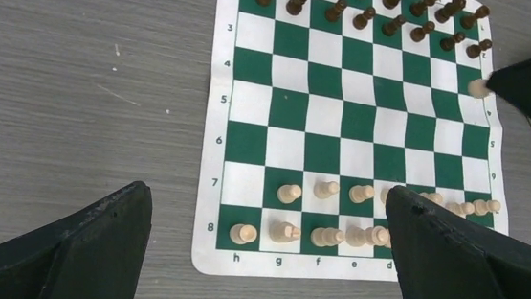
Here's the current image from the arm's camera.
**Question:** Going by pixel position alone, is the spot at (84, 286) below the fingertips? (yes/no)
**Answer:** Yes.

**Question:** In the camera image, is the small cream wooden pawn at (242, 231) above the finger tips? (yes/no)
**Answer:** No.

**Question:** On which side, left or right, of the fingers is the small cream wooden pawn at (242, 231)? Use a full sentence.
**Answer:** For alignment with the small cream wooden pawn at (242, 231), the direction of travel is left.

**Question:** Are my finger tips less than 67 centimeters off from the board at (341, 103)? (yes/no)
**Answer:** Yes.

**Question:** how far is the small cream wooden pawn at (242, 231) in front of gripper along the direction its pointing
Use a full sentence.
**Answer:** The forward distance from the fingertips along the approach axis to the small cream wooden pawn at (242, 231) is 7.0 centimeters.

